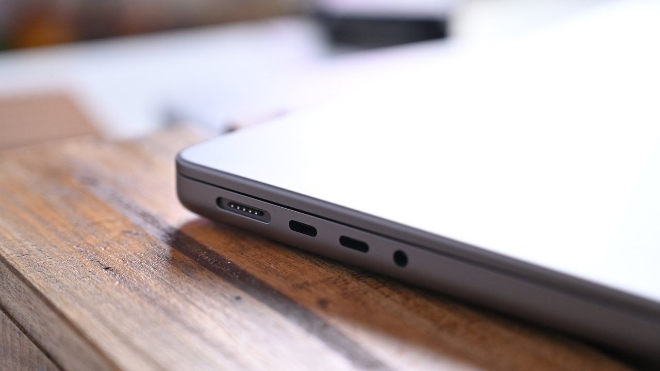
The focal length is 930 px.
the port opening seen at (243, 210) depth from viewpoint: 25.0 centimeters.
